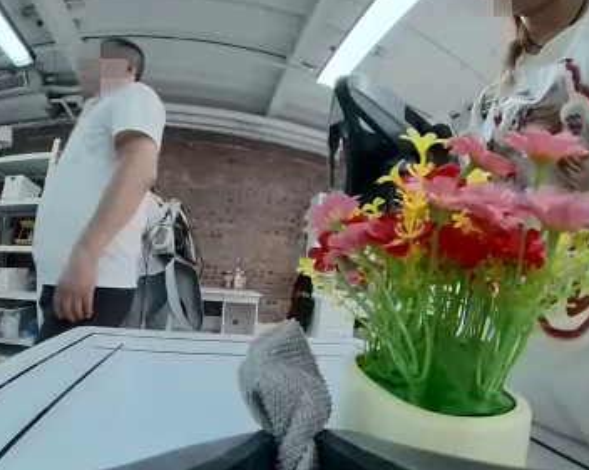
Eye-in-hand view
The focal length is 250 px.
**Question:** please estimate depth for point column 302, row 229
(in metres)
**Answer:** ~3.24 meters

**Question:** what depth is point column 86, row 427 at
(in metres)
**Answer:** ~0.12 meters

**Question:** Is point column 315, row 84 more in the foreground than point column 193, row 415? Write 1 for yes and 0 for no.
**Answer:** 0

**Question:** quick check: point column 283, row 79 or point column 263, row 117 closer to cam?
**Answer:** point column 283, row 79

